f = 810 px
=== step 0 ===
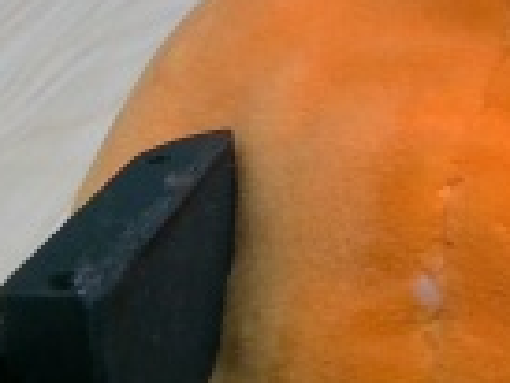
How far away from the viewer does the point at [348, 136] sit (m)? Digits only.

0.083

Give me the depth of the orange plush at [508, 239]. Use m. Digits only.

0.073

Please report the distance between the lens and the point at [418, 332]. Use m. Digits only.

0.074

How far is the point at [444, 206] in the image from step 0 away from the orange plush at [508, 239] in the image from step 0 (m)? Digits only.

0.007

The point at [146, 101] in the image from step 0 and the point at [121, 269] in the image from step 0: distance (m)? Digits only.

0.041

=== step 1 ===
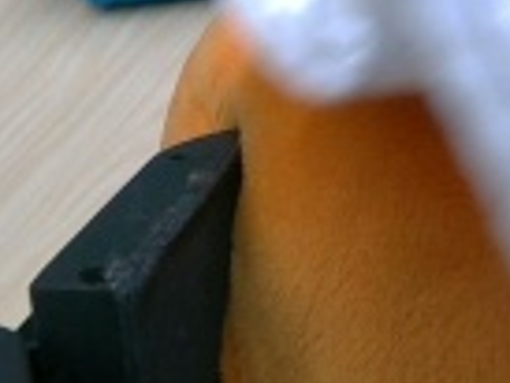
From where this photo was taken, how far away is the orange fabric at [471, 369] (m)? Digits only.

0.088

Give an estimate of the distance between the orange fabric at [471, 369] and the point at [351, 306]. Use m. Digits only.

0.016

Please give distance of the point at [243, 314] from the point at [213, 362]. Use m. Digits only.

0.006

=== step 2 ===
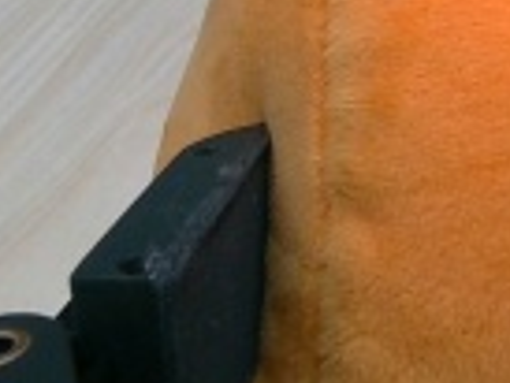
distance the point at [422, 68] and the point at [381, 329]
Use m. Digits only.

0.024

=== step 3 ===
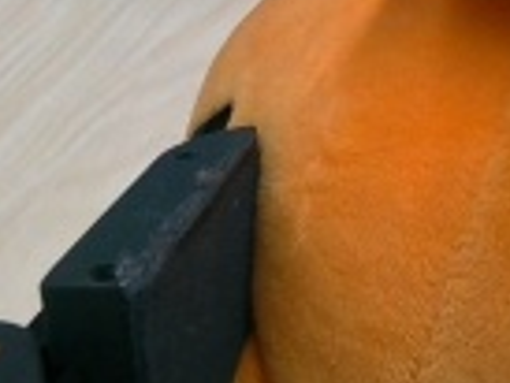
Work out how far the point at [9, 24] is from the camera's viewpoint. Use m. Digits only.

0.301

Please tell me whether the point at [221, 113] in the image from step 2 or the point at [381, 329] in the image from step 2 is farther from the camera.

point at [221, 113] in the image from step 2

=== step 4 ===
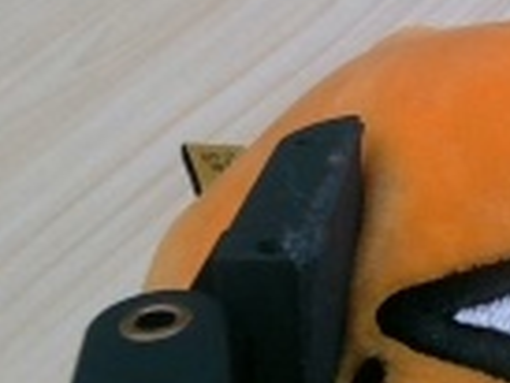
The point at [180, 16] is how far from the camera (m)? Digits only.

0.299

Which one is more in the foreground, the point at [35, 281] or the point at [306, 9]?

point at [35, 281]

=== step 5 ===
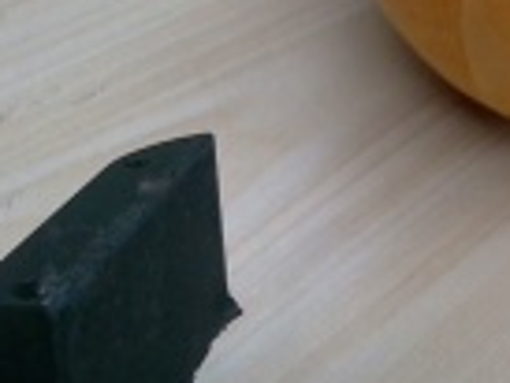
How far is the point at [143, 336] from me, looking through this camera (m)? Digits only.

0.082

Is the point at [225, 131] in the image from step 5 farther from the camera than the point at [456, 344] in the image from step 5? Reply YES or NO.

YES

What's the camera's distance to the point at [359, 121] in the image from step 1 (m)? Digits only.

0.093

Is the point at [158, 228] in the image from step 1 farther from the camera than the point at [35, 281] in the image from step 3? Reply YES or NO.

NO

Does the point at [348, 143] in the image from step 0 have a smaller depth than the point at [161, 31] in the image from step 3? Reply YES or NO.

YES

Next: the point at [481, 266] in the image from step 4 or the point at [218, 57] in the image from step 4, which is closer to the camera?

point at [481, 266] in the image from step 4

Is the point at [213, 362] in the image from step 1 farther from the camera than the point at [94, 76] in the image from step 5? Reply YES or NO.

NO

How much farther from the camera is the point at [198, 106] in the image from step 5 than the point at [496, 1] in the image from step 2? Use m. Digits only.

0.132

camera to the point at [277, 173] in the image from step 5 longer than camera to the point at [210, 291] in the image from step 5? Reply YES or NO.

YES

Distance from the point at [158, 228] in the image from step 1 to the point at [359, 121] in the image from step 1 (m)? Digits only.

0.028

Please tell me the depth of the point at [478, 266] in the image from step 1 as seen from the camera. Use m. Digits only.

0.089

